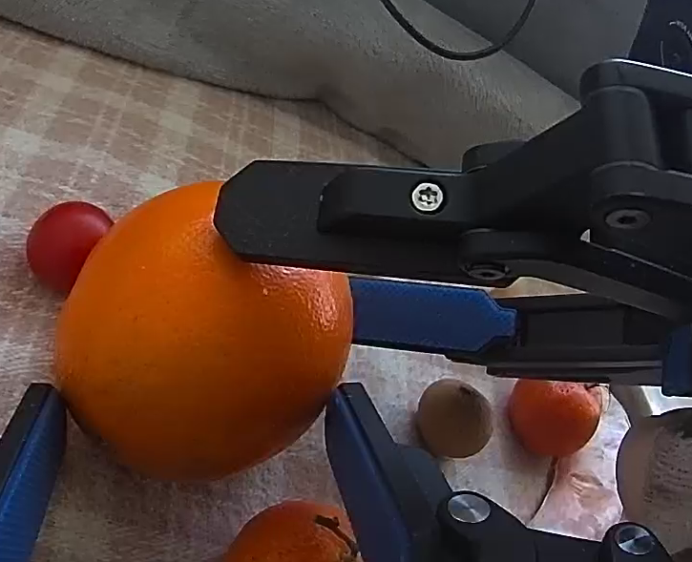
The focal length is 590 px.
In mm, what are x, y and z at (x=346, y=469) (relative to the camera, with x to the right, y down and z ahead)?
(1, 36, 108)

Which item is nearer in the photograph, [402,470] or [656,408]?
[402,470]

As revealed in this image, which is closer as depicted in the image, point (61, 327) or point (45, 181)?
point (61, 327)

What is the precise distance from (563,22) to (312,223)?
283 millimetres

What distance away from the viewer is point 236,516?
0.456 feet

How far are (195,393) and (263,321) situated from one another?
1.8cm

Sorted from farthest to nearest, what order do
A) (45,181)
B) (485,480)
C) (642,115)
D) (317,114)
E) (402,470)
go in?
(317,114), (485,480), (45,181), (402,470), (642,115)

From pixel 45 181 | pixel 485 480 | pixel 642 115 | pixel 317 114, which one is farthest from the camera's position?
pixel 317 114

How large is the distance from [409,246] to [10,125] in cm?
14.2

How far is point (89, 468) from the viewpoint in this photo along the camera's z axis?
0.12m

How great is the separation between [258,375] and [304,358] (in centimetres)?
1.0

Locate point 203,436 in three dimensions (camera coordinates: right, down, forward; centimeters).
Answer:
(-2.5, 2.9, 10.3)

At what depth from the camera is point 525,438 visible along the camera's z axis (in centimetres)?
22.6

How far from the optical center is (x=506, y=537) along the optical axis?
0.254 feet

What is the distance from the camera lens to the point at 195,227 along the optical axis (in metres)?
0.11

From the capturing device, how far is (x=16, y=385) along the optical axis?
0.396 ft

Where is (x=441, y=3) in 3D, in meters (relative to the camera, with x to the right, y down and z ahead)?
(0.058, -0.145, 0.288)

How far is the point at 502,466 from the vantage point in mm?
216

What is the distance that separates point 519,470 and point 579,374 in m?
0.08

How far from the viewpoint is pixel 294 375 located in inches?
4.24

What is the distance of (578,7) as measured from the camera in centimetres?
29.8

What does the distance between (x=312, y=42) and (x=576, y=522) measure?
224 millimetres

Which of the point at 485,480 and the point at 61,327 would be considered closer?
the point at 61,327
